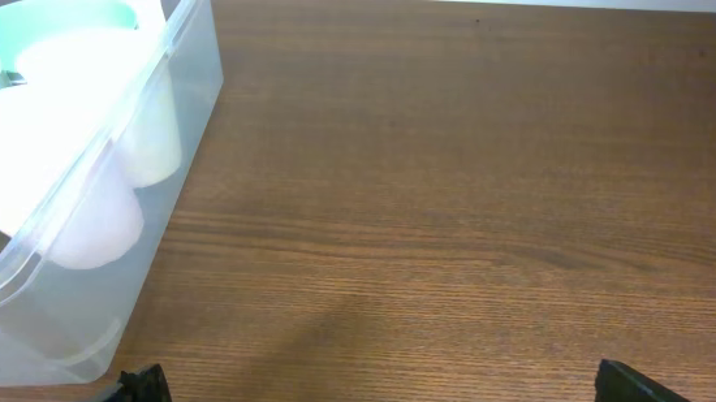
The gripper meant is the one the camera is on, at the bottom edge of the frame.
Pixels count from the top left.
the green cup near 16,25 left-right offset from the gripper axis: Left 27.4 centimeters
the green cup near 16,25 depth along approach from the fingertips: 28.3 centimeters
